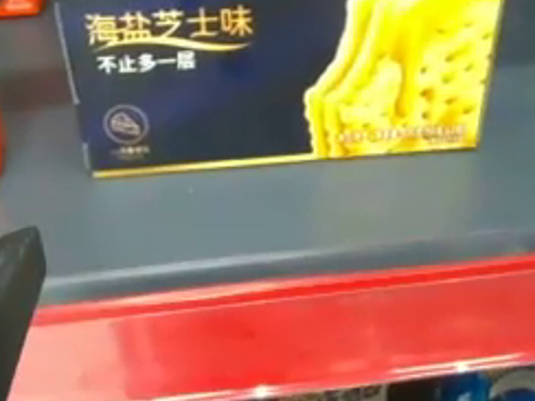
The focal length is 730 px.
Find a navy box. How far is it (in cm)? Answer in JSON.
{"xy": [277, 16], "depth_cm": 25.6}
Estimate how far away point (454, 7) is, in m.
0.263
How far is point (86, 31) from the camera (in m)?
0.252
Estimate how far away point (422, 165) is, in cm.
29.9
